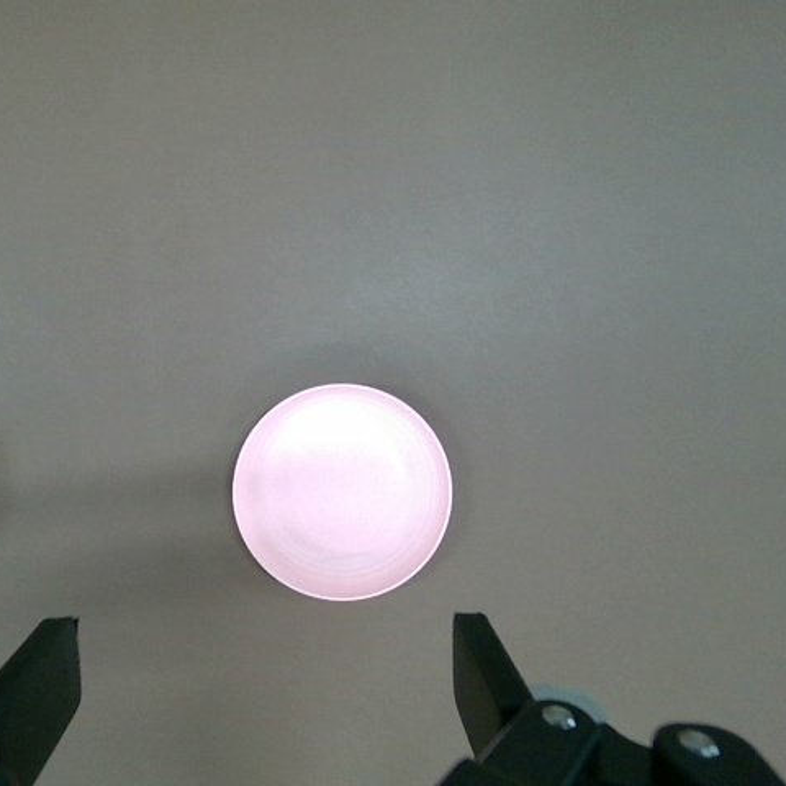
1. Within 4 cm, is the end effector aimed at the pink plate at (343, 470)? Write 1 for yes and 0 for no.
0
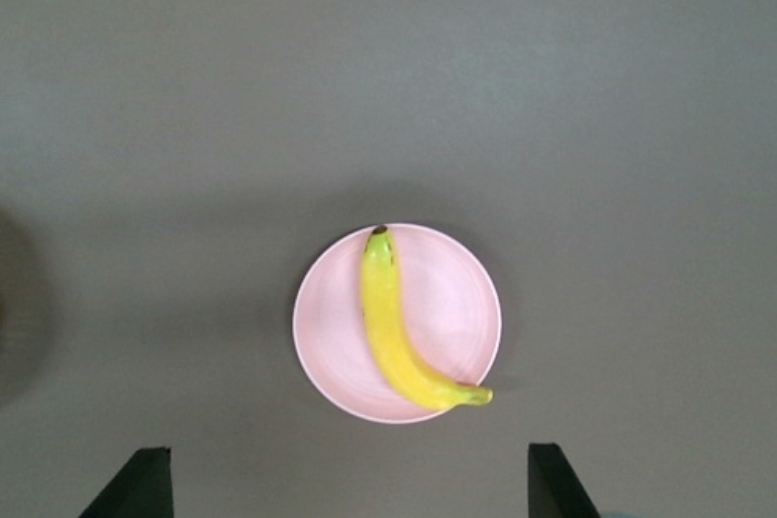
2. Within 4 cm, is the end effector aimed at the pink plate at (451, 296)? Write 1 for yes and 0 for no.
0
